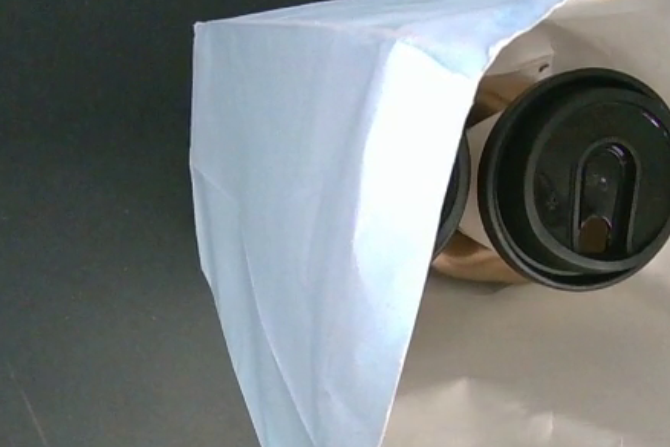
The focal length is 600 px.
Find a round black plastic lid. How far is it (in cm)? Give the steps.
Position in the image: (585, 159)
Opposite edges: (582, 71), (582, 290)
Apparent span = 290 - 71 = 219 px
Real span ≈ 8.5 cm
Distance from the camera = focal length * real span / apparent span = 600 * 8.5 / 219 = 23.3 cm
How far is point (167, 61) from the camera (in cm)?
33.2
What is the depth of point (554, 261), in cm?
23.6
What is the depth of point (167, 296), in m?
0.337
